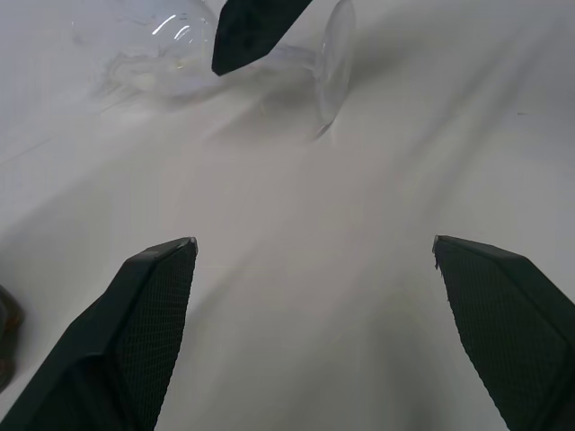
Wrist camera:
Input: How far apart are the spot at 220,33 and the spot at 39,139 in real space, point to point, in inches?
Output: Just about 6.9 inches.
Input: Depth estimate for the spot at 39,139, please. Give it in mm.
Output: Estimated at 249 millimeters.
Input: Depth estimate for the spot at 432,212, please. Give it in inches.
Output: Looks like 6.9 inches.
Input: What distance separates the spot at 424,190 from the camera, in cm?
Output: It's 18.7 centimeters away.
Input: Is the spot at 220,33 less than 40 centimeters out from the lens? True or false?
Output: true
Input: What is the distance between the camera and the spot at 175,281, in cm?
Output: 8.5 centimeters or so.
